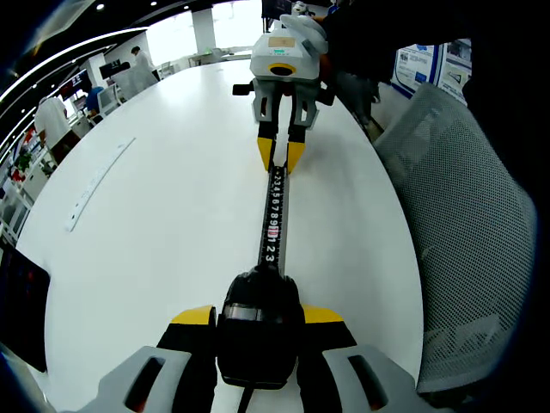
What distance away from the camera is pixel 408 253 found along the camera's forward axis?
0.591 ft

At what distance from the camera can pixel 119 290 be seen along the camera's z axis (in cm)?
15.9

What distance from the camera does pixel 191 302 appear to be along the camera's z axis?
159mm

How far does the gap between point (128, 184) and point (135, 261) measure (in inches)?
6.47

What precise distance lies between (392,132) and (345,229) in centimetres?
24.2

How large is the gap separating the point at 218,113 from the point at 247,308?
1.475ft

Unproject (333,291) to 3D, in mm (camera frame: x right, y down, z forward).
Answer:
(70, 73, 164)

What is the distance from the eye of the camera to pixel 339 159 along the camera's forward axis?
0.278m

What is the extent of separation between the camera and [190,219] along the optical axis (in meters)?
0.215

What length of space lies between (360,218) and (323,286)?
0.342 ft

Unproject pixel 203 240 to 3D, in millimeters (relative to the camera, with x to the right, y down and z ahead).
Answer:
(-70, 25, 199)

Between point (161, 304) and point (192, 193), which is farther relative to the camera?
point (192, 193)

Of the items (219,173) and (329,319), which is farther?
(219,173)

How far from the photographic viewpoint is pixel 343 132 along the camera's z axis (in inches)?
13.07

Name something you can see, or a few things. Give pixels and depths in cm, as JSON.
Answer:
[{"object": "case", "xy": [258, 324], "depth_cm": 7.9}, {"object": "blade", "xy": [272, 215], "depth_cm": 21.1}]

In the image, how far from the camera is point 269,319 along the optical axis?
8.1cm

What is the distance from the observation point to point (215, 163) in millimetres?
275

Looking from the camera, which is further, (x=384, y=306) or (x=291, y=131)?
(x=291, y=131)
